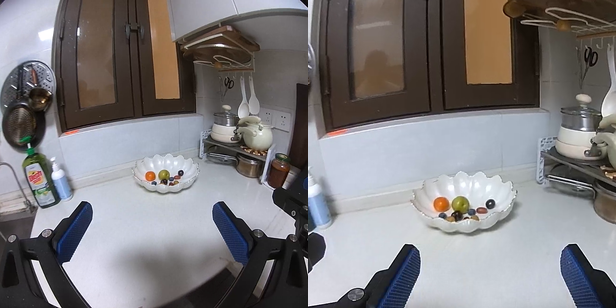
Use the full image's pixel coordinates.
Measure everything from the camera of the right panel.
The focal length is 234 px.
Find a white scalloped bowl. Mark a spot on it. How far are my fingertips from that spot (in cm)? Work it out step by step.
Where the fingertips would meet: at (492, 247), depth ~ 12.9 cm
White scalloped bowl: at (464, 188), depth ~ 73.9 cm
Forward = object depth - fingertip depth = 73.9 - 12.9 = 61.0 cm
Right of the fingertips ~ -8.4 cm
Down from the fingertips ~ -2.1 cm
Total distance = sqrt(forward**2 + right**2 + down**2) = sqrt(61.0**2 + (-8.4)**2 + (-2.1)**2) = 61.6 cm
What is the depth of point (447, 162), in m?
0.742
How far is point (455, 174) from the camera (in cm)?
76.7
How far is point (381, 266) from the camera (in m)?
0.452
